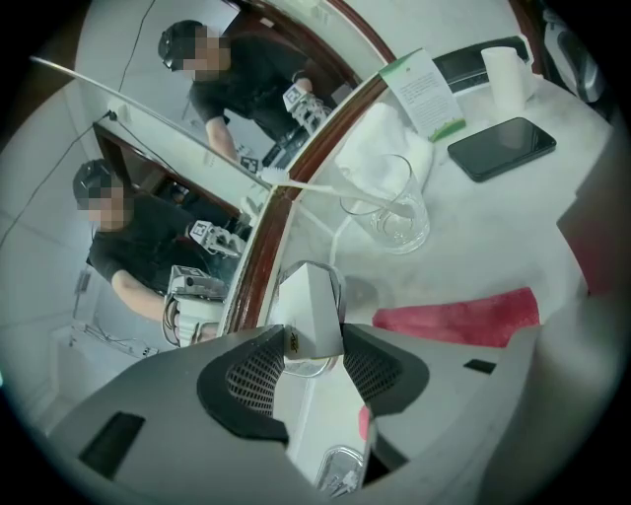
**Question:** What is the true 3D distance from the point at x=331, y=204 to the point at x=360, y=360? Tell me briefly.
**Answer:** About 199 mm.

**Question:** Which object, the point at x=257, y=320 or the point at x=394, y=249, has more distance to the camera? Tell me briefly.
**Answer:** The point at x=394, y=249.

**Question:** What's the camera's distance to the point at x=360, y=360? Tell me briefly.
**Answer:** Maybe 82 mm.

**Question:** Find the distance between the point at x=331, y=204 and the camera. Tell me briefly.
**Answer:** Around 222 mm.

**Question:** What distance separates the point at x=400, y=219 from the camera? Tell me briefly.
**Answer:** The depth is 151 mm.

